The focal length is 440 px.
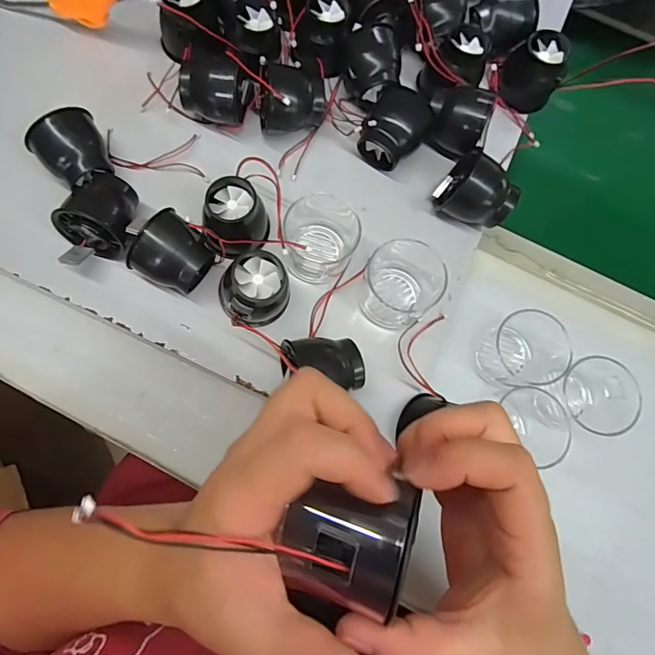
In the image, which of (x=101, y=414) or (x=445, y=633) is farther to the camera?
(x=101, y=414)

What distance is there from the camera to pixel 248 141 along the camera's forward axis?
1.284 ft

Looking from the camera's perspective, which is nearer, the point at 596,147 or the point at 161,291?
the point at 161,291

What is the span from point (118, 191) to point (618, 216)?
3.745 feet

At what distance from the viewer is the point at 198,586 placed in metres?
0.175

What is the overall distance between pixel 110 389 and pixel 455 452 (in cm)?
29.4

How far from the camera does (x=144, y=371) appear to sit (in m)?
0.365

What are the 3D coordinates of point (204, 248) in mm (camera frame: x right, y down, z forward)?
(-103, -65, 347)

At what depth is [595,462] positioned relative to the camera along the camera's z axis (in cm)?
39.5

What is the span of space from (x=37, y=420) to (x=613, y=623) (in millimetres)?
831

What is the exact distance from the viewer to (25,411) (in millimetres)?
727

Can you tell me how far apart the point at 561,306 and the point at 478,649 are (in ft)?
1.033

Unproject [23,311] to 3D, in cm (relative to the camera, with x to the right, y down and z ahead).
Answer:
(-26.7, -1.5, 35.9)

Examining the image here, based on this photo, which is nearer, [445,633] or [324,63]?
[445,633]

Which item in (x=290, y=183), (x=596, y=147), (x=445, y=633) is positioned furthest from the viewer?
(x=596, y=147)

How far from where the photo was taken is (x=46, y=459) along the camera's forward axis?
0.695m

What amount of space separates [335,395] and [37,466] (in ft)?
2.257

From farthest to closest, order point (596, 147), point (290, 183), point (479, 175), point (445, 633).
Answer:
point (596, 147) → point (290, 183) → point (479, 175) → point (445, 633)

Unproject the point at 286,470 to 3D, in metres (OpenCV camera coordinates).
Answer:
(-0.016, 0.052, 0.162)

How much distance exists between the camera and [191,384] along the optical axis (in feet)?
1.192

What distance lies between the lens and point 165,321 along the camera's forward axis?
1.150 feet

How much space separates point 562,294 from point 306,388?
1.097ft

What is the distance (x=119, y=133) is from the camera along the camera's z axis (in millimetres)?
380
